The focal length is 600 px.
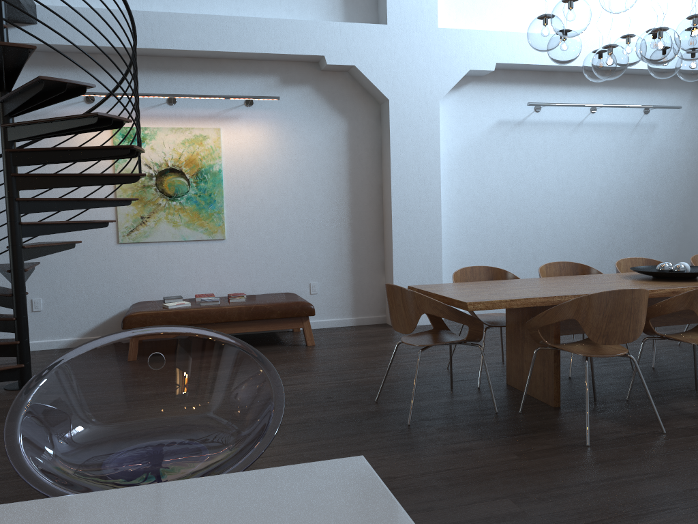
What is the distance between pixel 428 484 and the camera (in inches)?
112

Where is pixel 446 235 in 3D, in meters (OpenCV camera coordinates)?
(1.18, -0.32, 7.29)

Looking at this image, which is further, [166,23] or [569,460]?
[166,23]

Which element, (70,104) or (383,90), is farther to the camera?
(383,90)

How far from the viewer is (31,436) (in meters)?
1.15

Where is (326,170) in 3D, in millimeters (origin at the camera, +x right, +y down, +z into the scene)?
(-259, -1031, 6852)

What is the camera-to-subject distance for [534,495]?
2702mm

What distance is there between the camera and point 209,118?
648cm

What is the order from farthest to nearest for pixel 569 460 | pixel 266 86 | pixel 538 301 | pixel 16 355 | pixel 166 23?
pixel 266 86 → pixel 166 23 → pixel 16 355 → pixel 538 301 → pixel 569 460

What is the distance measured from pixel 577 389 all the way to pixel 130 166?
4778 millimetres

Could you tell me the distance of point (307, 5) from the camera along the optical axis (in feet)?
21.9

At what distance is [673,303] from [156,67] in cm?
530

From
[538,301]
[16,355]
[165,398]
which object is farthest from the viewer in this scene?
[16,355]

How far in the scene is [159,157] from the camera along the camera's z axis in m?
6.37

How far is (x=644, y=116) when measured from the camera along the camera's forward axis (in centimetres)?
792

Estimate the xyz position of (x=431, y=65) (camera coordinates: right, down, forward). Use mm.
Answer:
(930, -2207, 6785)

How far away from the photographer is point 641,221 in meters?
8.01

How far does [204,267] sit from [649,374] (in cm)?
440

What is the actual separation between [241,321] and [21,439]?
15.5 ft

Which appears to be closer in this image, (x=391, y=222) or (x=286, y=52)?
(x=286, y=52)

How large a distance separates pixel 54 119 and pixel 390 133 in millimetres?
3506

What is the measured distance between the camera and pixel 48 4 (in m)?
6.01

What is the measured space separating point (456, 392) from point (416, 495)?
1630mm
